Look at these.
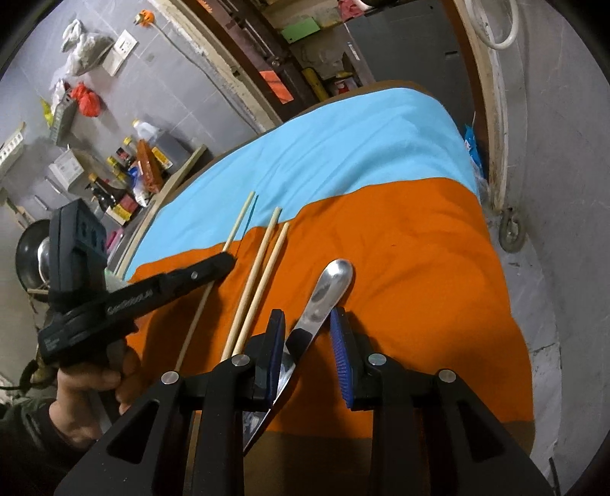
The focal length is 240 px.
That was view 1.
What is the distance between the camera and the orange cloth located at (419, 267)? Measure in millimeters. 111
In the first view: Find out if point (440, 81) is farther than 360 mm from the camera Yes.
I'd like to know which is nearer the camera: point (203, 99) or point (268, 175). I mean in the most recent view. point (268, 175)
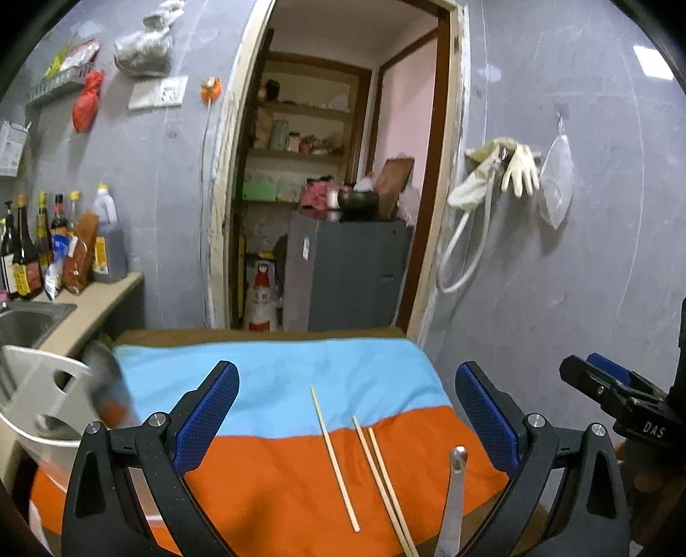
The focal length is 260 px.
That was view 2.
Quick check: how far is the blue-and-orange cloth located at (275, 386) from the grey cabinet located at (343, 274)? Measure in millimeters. 912
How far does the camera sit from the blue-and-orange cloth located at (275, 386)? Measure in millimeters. 297
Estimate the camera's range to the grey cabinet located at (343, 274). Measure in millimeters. 1186
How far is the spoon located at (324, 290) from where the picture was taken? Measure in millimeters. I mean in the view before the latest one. 128
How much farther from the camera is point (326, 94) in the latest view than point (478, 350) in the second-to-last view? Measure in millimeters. 1595
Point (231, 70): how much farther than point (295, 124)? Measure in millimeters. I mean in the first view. 246
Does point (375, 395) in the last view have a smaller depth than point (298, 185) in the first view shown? No.
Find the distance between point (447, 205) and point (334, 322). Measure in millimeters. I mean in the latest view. 747
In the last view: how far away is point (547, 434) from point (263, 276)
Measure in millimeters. 1682
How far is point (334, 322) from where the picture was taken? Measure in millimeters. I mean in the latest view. 1268
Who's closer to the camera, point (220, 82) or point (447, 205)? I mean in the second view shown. point (220, 82)
